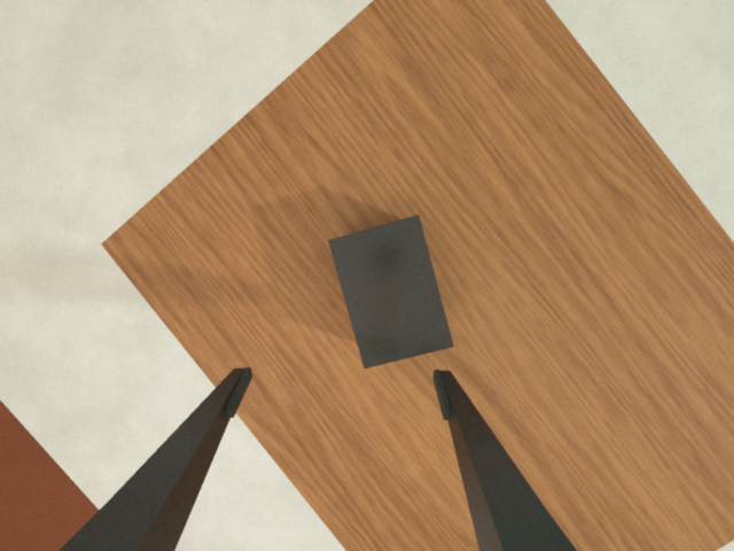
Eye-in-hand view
The 3D distance between the block at (391, 292) and point (665, 160) comes to 186 millimetres.
Comparing point (55, 301) with the block at (391, 292), the nearer to the camera is the block at (391, 292).
The actual distance between point (55, 301) and point (34, 277) is close to 22 millimetres.
The camera is separated from point (162, 289) by 202 millimetres.
Comparing how far point (665, 160) and point (34, 277) are from the camera, the farther is point (34, 277).
The picture puts point (54, 421) at a depth of 214 millimetres.
The depth at point (227, 254) is 198 millimetres.
Looking through the camera, point (454, 296) is about 190 millimetres away.
